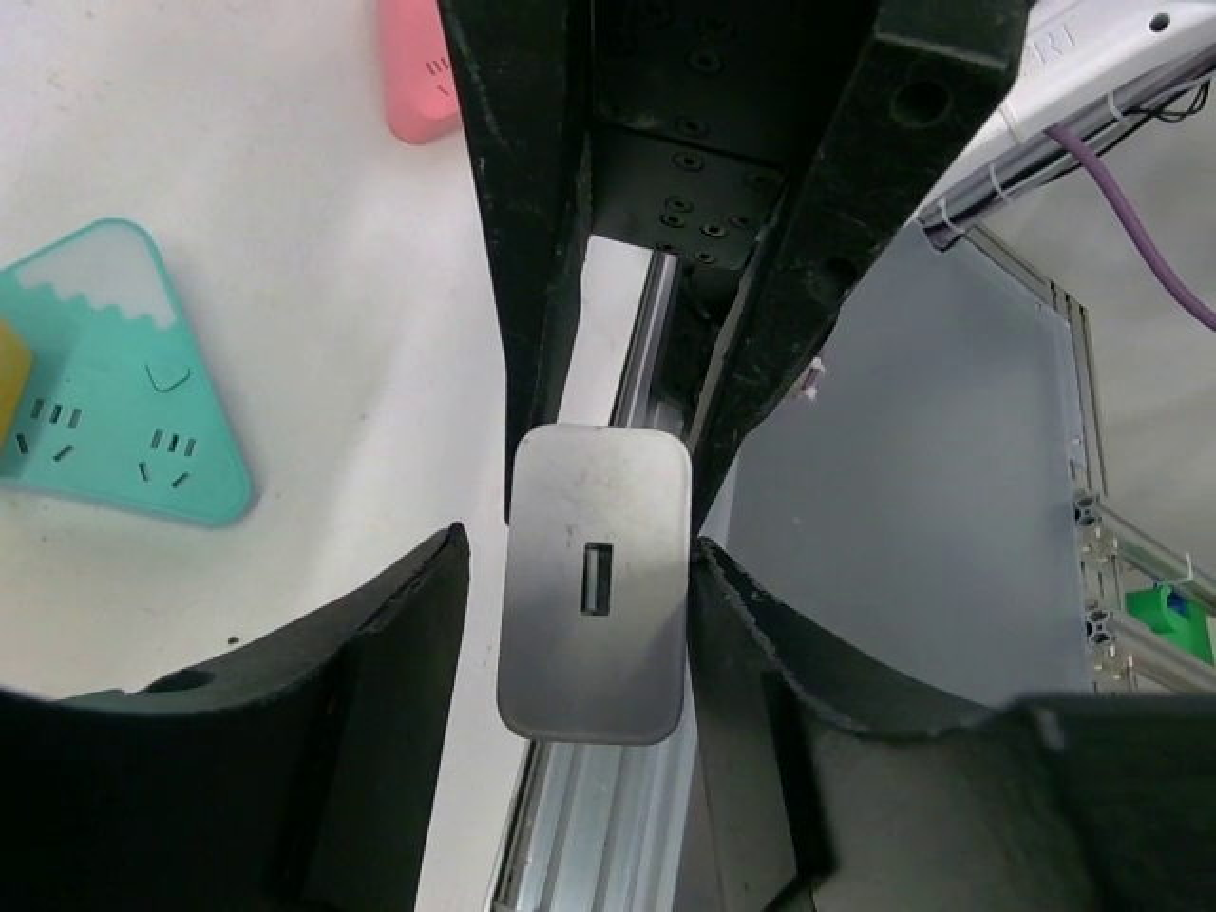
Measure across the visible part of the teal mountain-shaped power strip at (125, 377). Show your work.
Physical size ≈ 12.1 cm
Edge pixels: (125, 221), (125, 508)
Size in the image = 508 - 221 = 287 px
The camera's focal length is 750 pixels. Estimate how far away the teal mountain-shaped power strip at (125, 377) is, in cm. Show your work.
Distance = focal length · physical size / size in the image = 750 · 12.1 / 287 = 31.6 cm
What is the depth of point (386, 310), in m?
0.417
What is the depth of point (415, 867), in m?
0.110
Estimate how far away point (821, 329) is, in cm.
13.7
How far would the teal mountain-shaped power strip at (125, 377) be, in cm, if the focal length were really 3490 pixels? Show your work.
Distance = focal length · physical size / size in the image = 3490 · 12.1 / 287 = 147.1 cm
